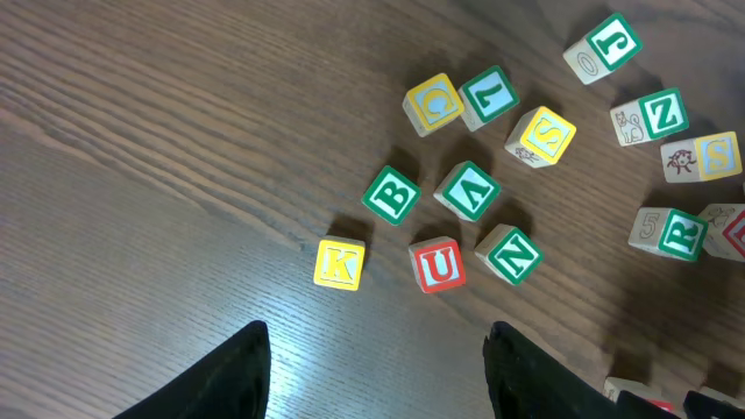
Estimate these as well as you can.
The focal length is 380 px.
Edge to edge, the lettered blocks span 33 mm.
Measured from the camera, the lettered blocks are 252 mm away.
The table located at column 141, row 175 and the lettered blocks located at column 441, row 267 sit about 225 mm from each other.
